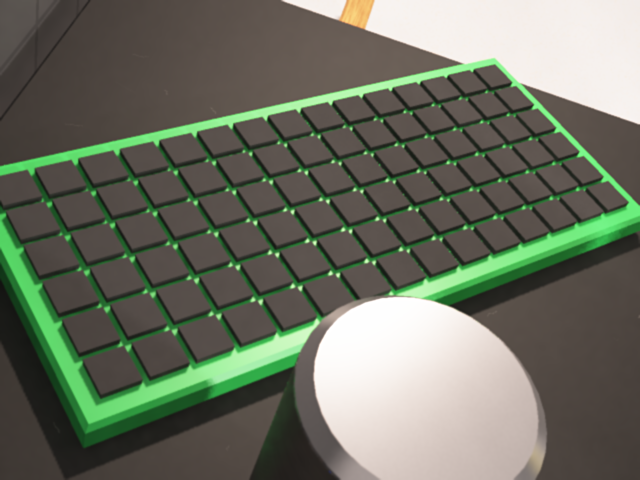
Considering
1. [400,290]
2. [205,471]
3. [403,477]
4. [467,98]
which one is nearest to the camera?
[403,477]

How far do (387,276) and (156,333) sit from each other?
103 millimetres

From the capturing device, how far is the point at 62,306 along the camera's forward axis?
35.1 centimetres

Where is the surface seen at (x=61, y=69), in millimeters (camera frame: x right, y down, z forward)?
(-126, -83, 462)

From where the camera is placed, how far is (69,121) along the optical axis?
44.0 cm

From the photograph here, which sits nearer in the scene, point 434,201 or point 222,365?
point 222,365

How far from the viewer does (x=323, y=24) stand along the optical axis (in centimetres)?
54.1

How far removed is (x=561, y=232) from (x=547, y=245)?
14mm

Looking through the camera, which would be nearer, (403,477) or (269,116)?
(403,477)

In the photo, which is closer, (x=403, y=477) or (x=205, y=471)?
(x=403, y=477)

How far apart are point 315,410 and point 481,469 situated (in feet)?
0.14

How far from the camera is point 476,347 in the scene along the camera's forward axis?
247mm

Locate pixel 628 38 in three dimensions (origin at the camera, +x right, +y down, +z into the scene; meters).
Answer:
(0.657, -0.429, 2.014)

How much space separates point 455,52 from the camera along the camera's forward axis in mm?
1819

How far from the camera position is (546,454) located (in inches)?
15.00

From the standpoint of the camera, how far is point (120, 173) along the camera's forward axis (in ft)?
1.32

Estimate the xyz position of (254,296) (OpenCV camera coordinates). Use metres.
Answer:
(-0.026, 0.023, 0.380)

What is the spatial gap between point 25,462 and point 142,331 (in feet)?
0.20

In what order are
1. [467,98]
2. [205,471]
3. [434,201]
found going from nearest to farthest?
[205,471]
[434,201]
[467,98]

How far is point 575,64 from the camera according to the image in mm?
1895

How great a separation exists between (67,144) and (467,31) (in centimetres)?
155.0

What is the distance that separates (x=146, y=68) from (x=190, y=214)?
116 millimetres

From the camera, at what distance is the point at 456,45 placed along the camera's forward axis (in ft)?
6.02
